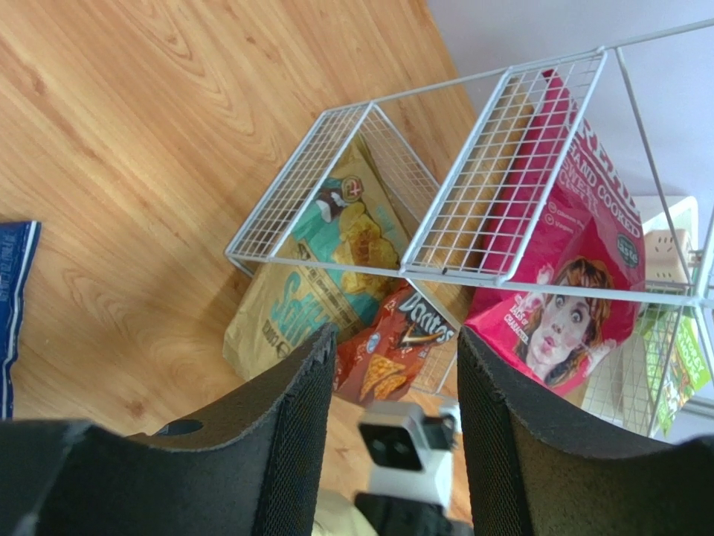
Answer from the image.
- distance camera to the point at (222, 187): 48 cm
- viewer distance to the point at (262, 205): 51 cm
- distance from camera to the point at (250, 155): 50 cm
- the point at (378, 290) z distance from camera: 56 cm
